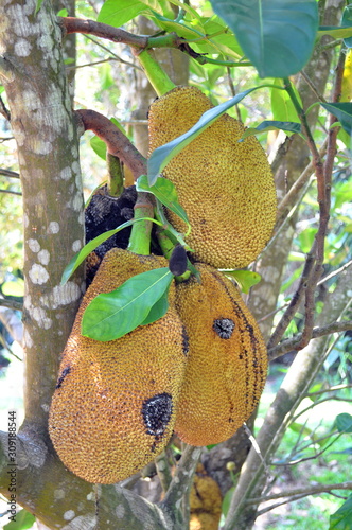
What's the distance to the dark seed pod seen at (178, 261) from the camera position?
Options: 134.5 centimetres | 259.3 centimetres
134.5 centimetres
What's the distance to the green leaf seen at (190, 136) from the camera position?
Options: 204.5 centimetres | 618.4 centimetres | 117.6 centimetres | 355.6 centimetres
117.6 centimetres
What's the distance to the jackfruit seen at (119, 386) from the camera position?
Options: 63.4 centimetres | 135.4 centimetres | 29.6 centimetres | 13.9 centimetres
135.4 centimetres
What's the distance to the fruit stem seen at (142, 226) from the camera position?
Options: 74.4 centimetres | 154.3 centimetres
154.3 centimetres
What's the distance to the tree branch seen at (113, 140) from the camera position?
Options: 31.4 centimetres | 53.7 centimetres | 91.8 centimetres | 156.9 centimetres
156.9 centimetres
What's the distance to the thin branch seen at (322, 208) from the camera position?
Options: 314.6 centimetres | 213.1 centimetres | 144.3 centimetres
144.3 centimetres
